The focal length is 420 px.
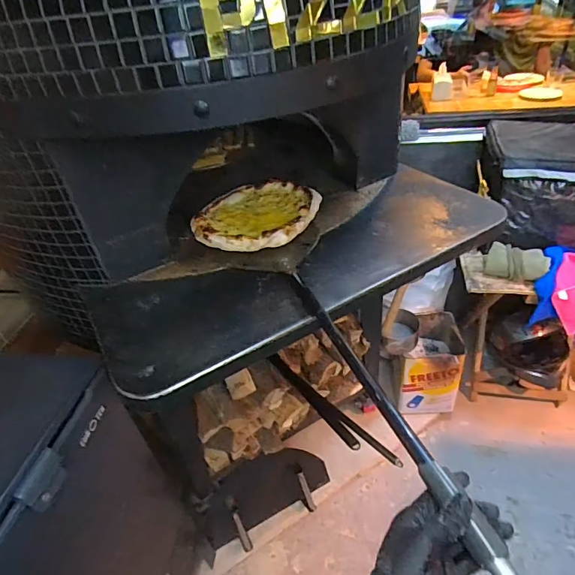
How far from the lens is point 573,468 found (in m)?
1.56

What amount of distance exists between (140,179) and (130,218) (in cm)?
7.5

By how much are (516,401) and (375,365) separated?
2.385 feet

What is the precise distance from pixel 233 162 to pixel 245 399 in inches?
28.17

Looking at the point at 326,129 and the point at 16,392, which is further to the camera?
the point at 16,392

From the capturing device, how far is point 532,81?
2.32 metres

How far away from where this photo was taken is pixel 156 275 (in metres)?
0.81

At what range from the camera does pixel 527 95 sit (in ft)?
7.19

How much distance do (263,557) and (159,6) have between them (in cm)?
154.7

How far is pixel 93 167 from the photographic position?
689 millimetres

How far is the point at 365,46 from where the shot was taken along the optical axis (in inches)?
22.25

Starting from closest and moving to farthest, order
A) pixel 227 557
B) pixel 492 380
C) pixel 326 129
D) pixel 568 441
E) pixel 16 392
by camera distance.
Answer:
pixel 326 129, pixel 16 392, pixel 227 557, pixel 568 441, pixel 492 380

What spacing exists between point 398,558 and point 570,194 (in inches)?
52.66

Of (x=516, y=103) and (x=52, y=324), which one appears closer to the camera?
(x=52, y=324)

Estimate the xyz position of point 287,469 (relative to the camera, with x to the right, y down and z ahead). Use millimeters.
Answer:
(1, 685, 1566)

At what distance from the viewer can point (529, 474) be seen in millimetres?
1626

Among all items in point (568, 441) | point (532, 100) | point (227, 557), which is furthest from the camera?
point (532, 100)

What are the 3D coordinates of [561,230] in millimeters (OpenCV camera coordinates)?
(911, -191, 1385)

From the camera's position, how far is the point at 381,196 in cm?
96.0

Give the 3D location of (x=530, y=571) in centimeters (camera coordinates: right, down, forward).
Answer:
(81.0, 94.8, 138.8)

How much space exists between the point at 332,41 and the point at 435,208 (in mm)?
474

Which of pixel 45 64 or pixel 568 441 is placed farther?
pixel 568 441

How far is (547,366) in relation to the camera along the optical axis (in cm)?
156.7
